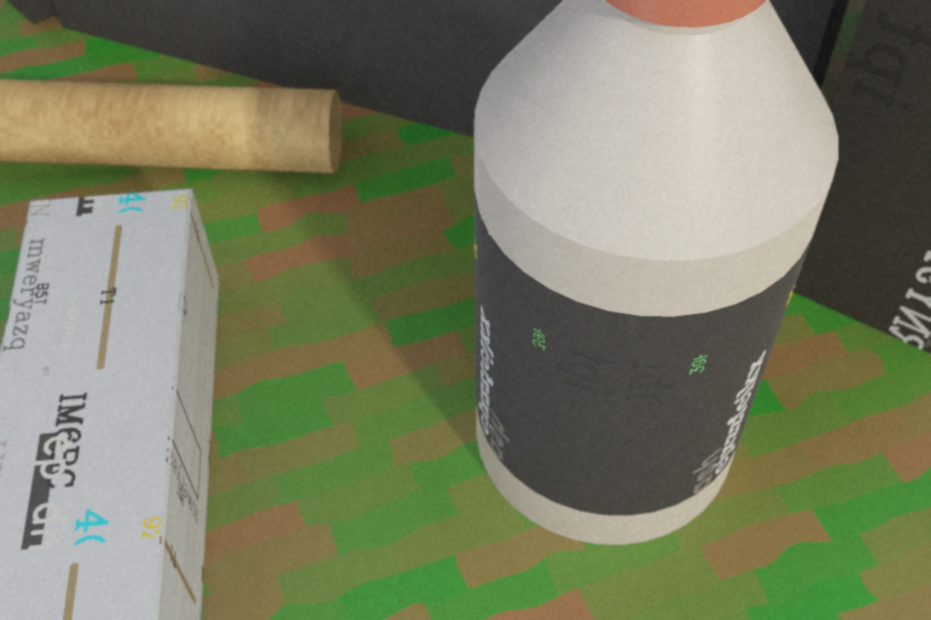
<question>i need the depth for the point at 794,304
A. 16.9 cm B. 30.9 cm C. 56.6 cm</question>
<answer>B</answer>
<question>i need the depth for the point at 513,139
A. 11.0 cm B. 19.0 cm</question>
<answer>B</answer>
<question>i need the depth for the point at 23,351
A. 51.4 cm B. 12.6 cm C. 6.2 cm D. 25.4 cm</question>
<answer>D</answer>
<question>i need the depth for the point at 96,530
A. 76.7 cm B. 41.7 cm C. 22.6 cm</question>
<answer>C</answer>
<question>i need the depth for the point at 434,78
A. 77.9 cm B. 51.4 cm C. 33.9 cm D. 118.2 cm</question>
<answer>C</answer>
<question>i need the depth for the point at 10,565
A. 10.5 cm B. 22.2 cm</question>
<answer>B</answer>
